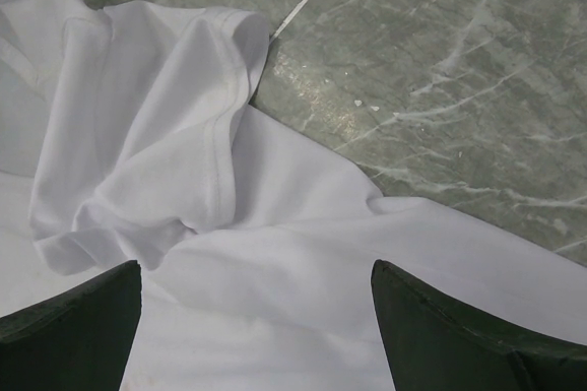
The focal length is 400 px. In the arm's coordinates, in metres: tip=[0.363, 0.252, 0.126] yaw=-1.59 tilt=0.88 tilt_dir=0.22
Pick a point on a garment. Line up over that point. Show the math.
Garment: pixel (103, 140)
Where the gripper would land: (303, 247)
Error right in the image ≈ -0.132 m
Error up in the image ≈ 0.067 m
Image right, in the arm's axes = (cos(yaw), sin(yaw)) = (cos(-1.59), sin(-1.59)) = (-0.019, -1.000)
Image up, in the arm's axes = (-sin(yaw), cos(yaw)) = (1.000, -0.019)
Move = error right * image right + error up * image up = -0.132 * (-0.019, -1.000) + 0.067 * (1.000, -0.019) = (0.070, 0.131) m
Target = tip + move = (0.363, 0.252) + (0.070, 0.131) = (0.433, 0.383) m
Distance to move = sqrt(0.070^2 + 0.131^2) = 0.149 m
Lined up already (within 0.02 m)? 0.149 >= 0.02, so no
